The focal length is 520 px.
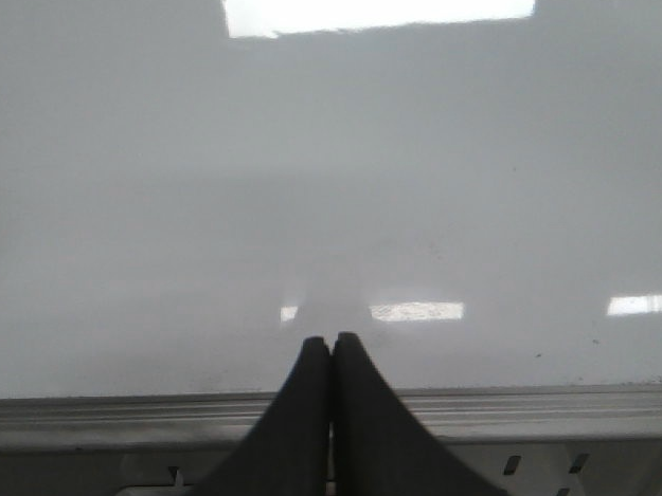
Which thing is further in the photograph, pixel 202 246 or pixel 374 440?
pixel 202 246

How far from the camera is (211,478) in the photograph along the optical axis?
6.5cm

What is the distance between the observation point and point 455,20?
204mm

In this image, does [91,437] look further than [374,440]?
Yes

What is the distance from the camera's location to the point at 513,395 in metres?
0.20

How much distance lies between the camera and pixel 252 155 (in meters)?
0.21

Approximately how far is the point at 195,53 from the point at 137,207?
0.07 m

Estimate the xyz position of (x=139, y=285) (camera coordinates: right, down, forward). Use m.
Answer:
(-0.077, 0.015, 0.210)

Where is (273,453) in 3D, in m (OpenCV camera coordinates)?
(-0.008, 0.028, 0.071)

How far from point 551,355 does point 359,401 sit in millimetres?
146

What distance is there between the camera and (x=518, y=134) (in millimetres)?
212

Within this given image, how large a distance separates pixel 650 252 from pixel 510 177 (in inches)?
2.49

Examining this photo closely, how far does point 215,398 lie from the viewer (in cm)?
20.0

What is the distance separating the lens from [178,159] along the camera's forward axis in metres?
0.21

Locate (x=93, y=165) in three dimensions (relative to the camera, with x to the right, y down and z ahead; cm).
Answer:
(-9.6, -3.3, 21.1)

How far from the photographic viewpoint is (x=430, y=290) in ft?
0.69

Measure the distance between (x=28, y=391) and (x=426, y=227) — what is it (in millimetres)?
169

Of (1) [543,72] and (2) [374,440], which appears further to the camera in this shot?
(1) [543,72]

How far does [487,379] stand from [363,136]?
0.11m

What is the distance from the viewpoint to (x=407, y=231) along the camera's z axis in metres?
0.21

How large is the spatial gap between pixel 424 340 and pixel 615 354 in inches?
2.90
